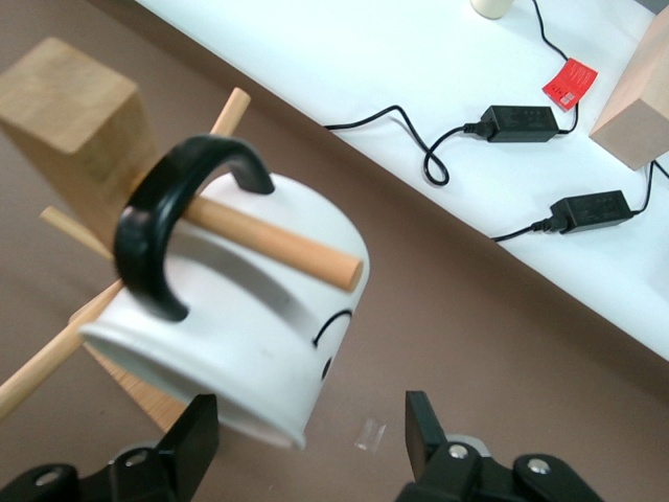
In this image, the depth of the cup near [241, 323] is roughly thirteen centimetres.
From the viewpoint, the point at [581, 72] is farther than the point at [338, 169] by approximately nineteen centimetres.
The image puts the point at [269, 371] at a depth of thirteen centimetres.
From the lens, the upright post near [73, 114] is about ten centimetres away.
